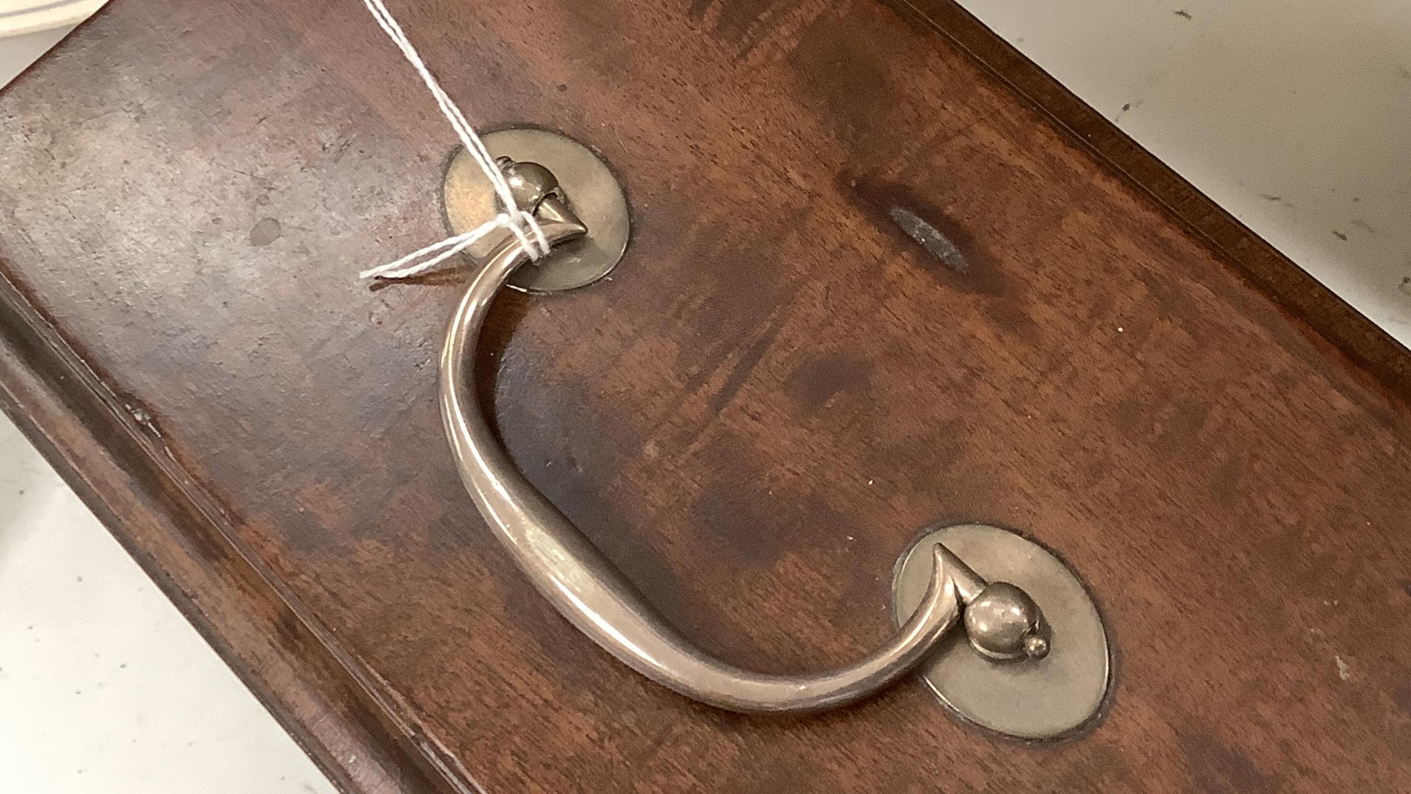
Input: Estimate how far from the lens the brass swing handle at [624, 606] is. I need it in inches. Digits only.
Output: 11.2
Input: Determine whether the point at [1399, 76] is positioned farther from the camera than the point at [313, 408]. True or false?
Output: true
Input: Determine whether the point at [1329, 764] is positioned at a distance of less than 20 in from the camera. True or false?
Output: true
